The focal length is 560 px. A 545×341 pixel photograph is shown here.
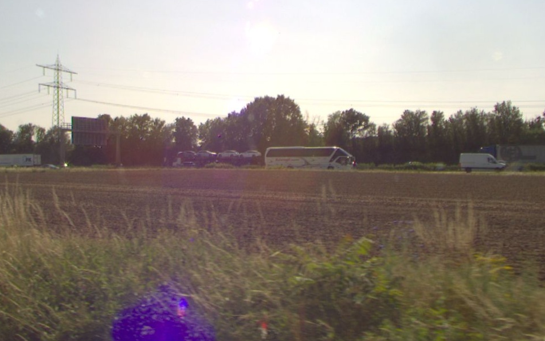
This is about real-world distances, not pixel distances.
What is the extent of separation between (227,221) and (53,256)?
28.3 feet

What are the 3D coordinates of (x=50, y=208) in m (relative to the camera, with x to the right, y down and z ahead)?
(-7.29, 1.21, 17.75)

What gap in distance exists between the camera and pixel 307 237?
12.2 metres

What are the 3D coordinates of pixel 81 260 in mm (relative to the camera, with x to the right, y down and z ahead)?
(-2147, 977, 6102)

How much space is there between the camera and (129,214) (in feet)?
54.5

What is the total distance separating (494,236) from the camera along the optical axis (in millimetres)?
13215

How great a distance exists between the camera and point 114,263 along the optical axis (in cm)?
616

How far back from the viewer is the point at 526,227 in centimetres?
1526

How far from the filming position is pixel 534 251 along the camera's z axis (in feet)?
35.9

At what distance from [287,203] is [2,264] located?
55.0 ft

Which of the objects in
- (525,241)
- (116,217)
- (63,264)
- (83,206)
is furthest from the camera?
(83,206)

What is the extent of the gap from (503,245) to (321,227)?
4126 millimetres

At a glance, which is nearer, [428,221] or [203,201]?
[428,221]

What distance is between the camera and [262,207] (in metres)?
19.7

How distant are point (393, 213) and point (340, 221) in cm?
341

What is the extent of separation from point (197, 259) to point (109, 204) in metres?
14.8

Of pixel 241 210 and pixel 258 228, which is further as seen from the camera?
pixel 241 210

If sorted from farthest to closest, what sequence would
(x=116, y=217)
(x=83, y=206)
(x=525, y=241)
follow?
(x=83, y=206) > (x=116, y=217) > (x=525, y=241)

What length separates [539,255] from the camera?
10484 mm

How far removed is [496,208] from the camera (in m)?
22.1

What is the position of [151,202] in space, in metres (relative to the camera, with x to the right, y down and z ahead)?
(-4.56, 1.17, 20.70)

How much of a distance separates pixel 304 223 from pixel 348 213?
10.3 feet

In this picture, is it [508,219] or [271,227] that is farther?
[508,219]
